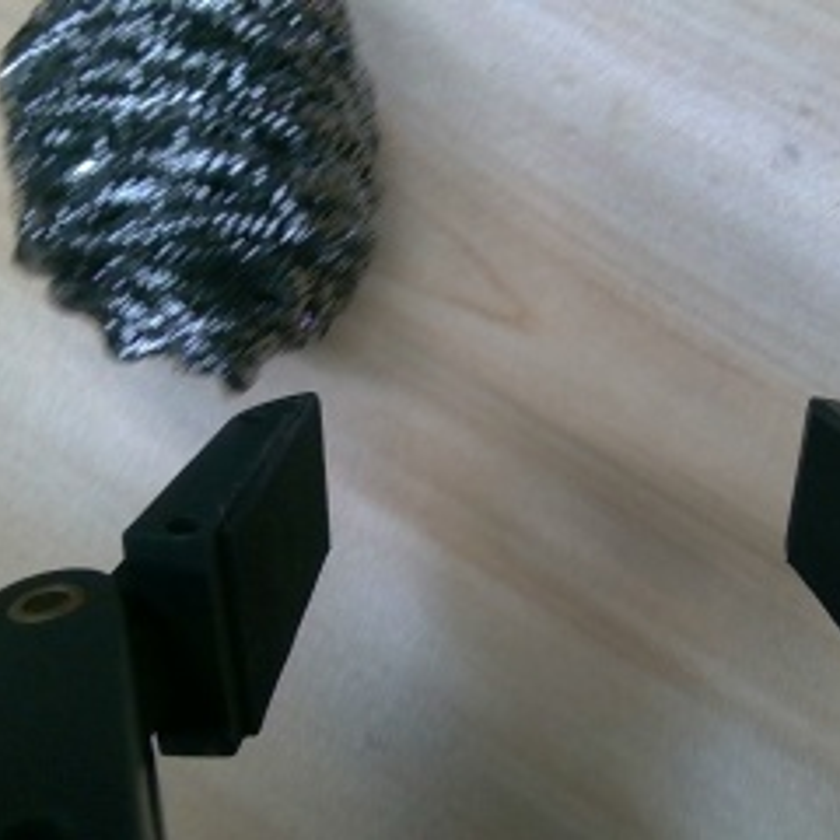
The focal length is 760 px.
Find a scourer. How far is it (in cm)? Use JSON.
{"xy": [190, 103], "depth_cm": 9.2}
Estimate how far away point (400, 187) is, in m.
0.137
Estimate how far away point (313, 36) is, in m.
0.103
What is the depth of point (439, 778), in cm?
13.9
